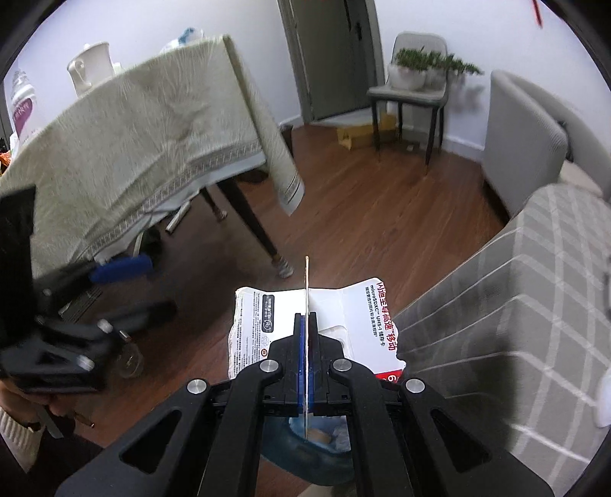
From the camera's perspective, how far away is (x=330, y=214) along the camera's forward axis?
985 mm

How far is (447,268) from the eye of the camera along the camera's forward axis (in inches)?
27.45

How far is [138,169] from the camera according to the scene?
0.962 feet

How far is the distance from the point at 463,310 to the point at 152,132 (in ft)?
1.551

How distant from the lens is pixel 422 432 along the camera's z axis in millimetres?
43

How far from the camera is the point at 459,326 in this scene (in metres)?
0.162

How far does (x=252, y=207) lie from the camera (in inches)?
44.61

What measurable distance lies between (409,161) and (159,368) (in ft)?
5.187

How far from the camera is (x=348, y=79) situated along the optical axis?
1.891 meters

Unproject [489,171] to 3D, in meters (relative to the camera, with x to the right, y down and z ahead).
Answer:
(0.859, -0.402, 0.782)

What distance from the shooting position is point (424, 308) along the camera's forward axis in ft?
0.800

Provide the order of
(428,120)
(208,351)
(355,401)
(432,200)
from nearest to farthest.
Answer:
(355,401), (208,351), (432,200), (428,120)

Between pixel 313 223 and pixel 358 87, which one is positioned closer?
pixel 313 223

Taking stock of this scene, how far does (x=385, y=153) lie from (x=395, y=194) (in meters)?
0.485

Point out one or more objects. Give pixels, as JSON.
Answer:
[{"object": "torn white package card", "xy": [359, 317]}]

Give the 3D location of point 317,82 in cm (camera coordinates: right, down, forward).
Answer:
(11.6, -167.5, 179.2)

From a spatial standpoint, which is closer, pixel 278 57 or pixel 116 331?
pixel 116 331

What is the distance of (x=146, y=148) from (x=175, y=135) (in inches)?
2.24
